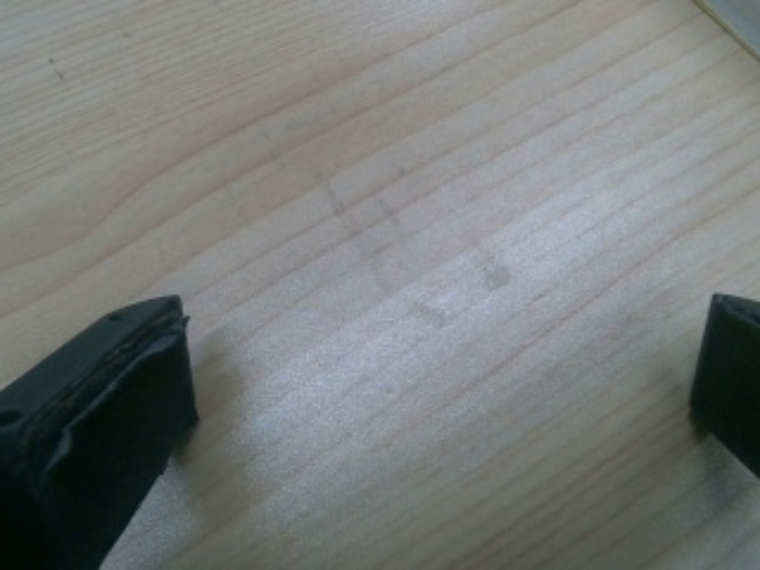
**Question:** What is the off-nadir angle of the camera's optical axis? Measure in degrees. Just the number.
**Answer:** 20

